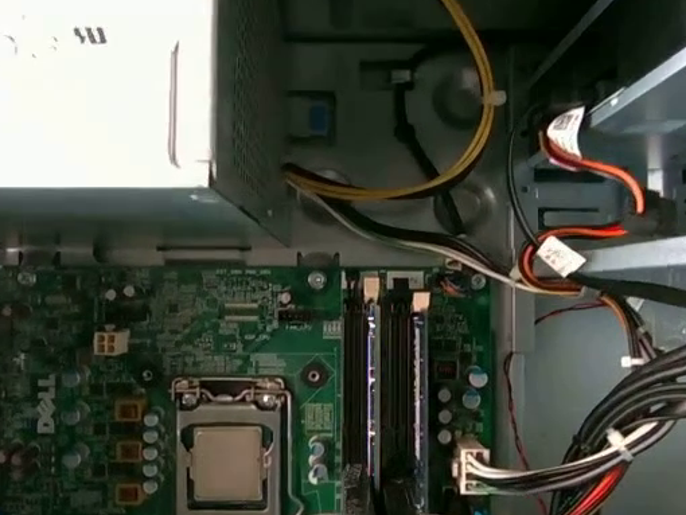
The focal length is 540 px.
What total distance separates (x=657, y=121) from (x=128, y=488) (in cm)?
25.5

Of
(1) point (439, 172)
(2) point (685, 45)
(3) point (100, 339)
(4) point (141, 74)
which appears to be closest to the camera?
(4) point (141, 74)

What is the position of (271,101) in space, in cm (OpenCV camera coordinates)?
(-2.5, -5.5, 19.0)

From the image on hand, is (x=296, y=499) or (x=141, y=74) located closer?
(x=141, y=74)

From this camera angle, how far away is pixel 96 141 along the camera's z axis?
101 millimetres

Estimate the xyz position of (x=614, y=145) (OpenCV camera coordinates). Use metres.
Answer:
(0.105, -0.043, 0.208)

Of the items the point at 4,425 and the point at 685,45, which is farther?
the point at 4,425

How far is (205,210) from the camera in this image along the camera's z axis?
0.434ft

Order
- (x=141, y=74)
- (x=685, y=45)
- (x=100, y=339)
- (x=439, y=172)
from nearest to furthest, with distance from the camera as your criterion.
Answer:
(x=141, y=74), (x=685, y=45), (x=100, y=339), (x=439, y=172)

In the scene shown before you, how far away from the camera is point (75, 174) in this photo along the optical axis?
0.332 ft

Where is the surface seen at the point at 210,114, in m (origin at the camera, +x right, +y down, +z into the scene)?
(-0.025, -0.027, 0.102)

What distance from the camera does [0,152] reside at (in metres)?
0.101

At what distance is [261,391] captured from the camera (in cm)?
23.5

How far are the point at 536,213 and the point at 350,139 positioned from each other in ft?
0.307

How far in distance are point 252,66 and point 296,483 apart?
0.582 feet

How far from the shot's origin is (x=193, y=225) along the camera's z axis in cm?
16.7

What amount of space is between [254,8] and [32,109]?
2.90 inches

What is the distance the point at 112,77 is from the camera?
0.335 feet

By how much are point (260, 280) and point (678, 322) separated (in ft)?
0.550

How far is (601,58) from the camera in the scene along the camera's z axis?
0.594 feet

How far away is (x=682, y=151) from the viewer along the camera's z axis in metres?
0.218

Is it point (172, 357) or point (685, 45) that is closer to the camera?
point (685, 45)

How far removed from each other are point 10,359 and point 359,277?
16.4 centimetres
